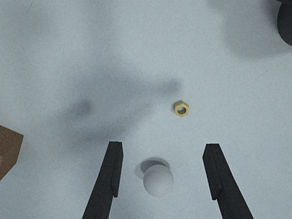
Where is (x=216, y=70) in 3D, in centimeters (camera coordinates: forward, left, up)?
(21.0, -7.6, 4.2)

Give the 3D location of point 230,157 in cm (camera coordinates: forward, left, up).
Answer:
(26.7, -11.7, -6.6)

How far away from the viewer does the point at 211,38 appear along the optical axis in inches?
7.66

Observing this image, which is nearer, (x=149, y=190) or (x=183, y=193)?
(x=149, y=190)

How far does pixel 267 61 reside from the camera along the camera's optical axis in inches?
7.92

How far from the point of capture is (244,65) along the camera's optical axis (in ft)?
0.67

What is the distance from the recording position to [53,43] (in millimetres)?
209

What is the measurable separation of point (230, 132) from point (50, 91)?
231mm

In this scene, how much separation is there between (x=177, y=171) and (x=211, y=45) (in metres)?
0.18

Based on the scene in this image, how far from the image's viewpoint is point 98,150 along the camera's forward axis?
0.912 feet

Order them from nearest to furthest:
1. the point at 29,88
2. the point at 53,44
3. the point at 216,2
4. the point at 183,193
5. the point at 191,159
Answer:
the point at 216,2
the point at 53,44
the point at 29,88
the point at 191,159
the point at 183,193

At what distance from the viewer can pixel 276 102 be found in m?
0.22

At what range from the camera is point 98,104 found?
241mm

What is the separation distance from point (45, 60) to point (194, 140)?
8.07 inches

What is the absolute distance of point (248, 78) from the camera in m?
0.21

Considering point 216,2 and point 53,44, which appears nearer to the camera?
point 216,2

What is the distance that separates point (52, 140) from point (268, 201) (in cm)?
34.3
